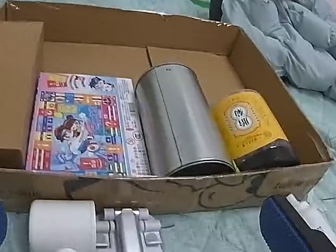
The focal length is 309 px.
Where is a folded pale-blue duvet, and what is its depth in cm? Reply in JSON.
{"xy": [302, 40], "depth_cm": 57.6}
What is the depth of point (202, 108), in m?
0.342
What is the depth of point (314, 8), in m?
0.607
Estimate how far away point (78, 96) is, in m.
0.390
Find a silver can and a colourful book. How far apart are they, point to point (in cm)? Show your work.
Silver can: pixel (176, 111), depth ≈ 33.7 cm
Colourful book: pixel (80, 123), depth ≈ 35.8 cm
Gap across the image ≈ 10.9 cm
Depth gap = 35.8 - 33.7 = 2.1 cm
Total distance = √(gap across the image² + depth gap²) = √(10.9² + 2.1²) = 11.1 cm
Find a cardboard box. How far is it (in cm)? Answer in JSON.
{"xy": [110, 190], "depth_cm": 27.9}
